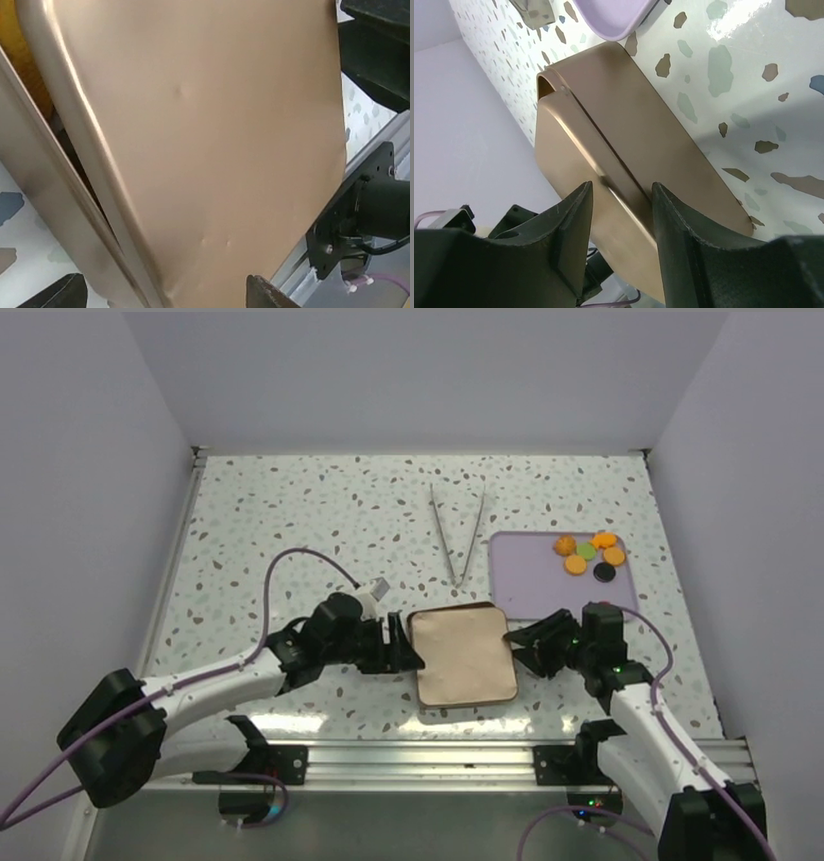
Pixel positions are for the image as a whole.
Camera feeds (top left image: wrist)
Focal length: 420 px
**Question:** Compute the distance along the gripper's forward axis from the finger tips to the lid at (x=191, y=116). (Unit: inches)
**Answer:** 2 inches

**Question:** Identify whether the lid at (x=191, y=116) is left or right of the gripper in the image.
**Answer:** right

